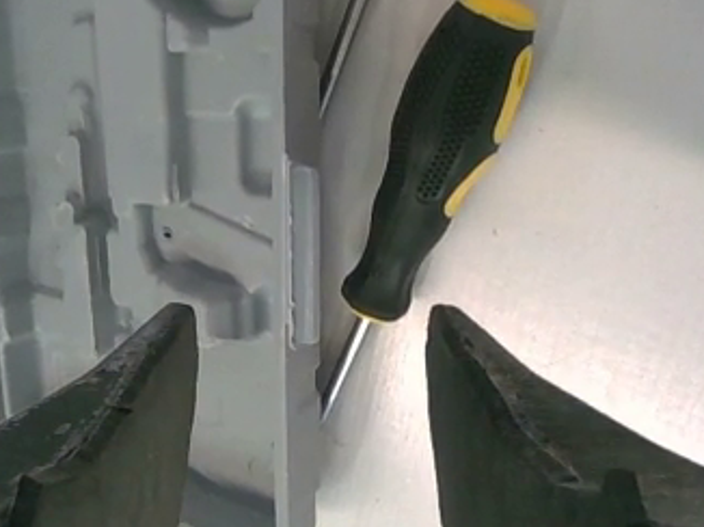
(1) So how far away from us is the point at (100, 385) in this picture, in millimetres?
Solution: 103 mm
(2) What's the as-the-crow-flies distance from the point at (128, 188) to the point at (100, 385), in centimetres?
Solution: 14.7 cm
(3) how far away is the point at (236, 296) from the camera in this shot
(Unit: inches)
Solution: 9.1 in
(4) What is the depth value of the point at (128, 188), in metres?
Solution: 0.241 m
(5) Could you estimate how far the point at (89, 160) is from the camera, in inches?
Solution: 10.0 in
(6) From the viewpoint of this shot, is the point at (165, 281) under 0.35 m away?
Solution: Yes
